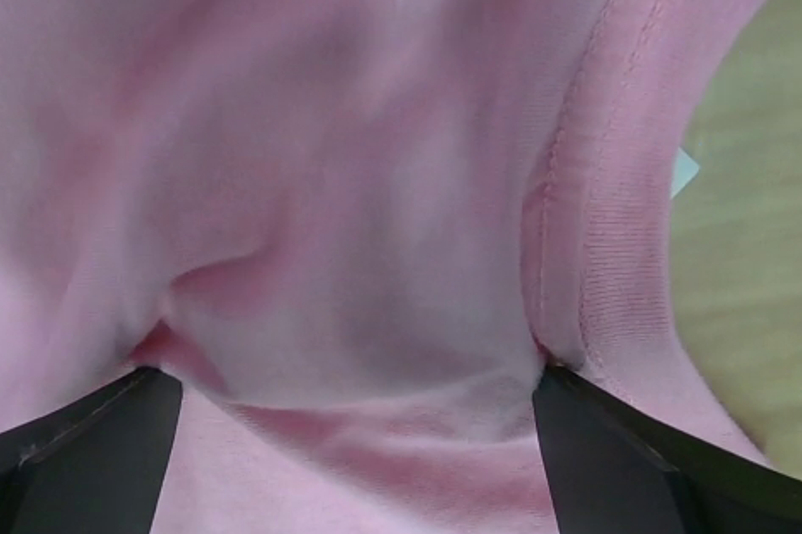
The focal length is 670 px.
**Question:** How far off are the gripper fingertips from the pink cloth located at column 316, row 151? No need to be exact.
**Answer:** 5cm

